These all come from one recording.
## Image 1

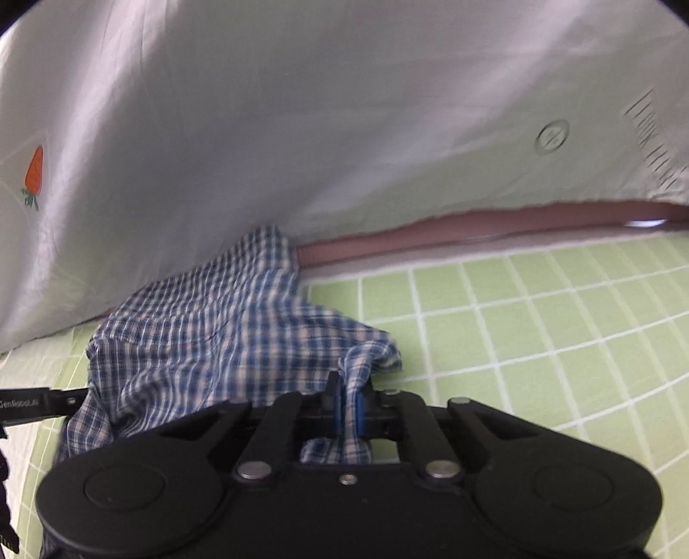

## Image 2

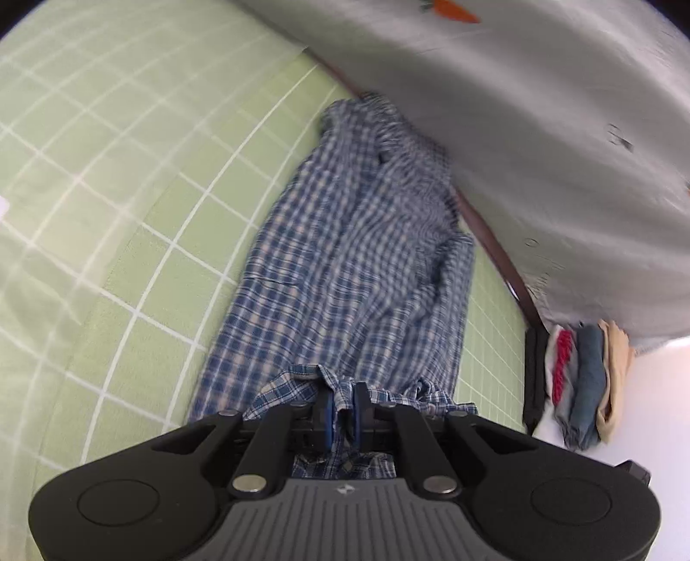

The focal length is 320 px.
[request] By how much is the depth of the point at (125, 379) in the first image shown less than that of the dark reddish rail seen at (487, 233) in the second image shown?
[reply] 13.8 inches
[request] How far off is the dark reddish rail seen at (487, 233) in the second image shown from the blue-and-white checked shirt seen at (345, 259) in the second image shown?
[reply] 15.7 inches
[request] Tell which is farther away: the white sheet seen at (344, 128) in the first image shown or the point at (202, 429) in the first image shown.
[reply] the white sheet seen at (344, 128) in the first image shown
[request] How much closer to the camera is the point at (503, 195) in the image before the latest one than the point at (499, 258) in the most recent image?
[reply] 13.9 inches
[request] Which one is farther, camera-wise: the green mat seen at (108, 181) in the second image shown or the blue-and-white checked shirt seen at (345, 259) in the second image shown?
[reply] the blue-and-white checked shirt
